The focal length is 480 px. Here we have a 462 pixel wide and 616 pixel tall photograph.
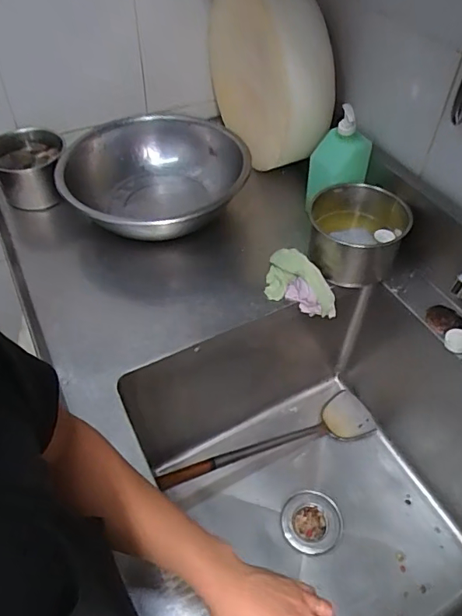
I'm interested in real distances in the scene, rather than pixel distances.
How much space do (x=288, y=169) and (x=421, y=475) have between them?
0.74 metres

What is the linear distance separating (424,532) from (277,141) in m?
0.95

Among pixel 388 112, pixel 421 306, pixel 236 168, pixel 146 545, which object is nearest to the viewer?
pixel 146 545

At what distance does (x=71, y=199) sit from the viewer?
2.906ft

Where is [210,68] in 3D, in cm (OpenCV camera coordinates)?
(-5.0, -57.8, 116.0)

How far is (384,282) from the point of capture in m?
0.89

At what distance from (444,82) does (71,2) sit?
2.790 ft

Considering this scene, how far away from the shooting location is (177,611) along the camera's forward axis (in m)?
0.55

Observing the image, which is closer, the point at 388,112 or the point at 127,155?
the point at 127,155

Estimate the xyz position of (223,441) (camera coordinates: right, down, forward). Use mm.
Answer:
(-16, 295, 1064)

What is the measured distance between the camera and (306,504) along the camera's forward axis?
0.99 meters

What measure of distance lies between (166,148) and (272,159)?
13.46 inches

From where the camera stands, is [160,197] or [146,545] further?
[160,197]

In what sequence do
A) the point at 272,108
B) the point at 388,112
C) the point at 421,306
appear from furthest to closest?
the point at 388,112, the point at 272,108, the point at 421,306

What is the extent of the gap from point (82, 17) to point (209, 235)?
0.56m

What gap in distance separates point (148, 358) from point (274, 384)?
54.5 cm

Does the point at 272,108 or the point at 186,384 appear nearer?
the point at 186,384

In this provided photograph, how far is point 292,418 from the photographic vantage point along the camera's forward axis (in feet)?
3.64

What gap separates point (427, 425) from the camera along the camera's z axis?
100.4cm

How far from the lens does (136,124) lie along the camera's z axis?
1054 mm

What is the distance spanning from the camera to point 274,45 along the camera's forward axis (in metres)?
0.95

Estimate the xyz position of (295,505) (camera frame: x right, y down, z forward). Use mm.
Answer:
(132, 406, 989)

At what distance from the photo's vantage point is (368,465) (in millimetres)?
1030
